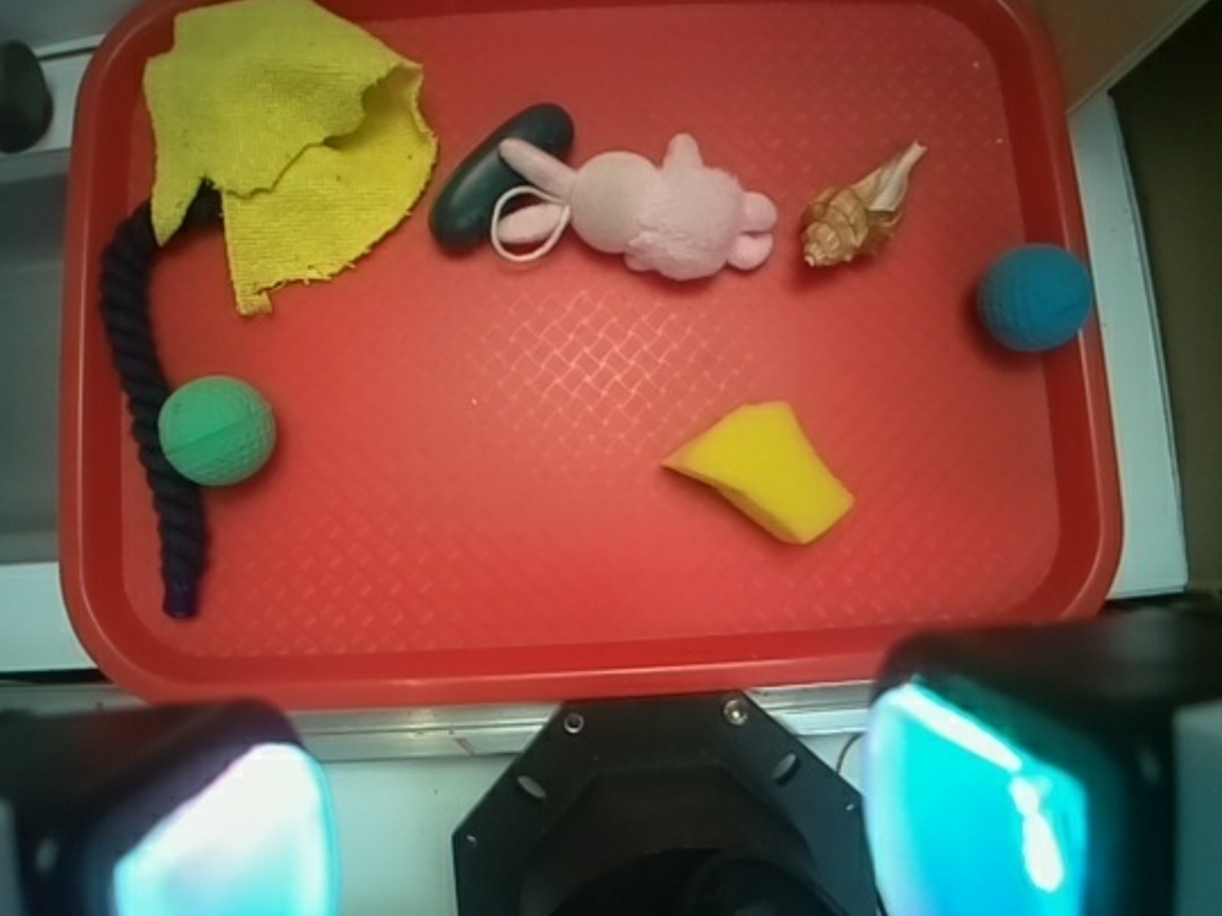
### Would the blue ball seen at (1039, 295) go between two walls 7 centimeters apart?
Yes.

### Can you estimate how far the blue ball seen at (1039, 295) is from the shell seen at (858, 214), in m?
~0.072 meters.

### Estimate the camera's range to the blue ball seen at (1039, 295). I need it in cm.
~26.3 centimeters.

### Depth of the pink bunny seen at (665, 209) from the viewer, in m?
~0.263 meters.

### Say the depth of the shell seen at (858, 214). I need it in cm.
~26.5 centimeters.

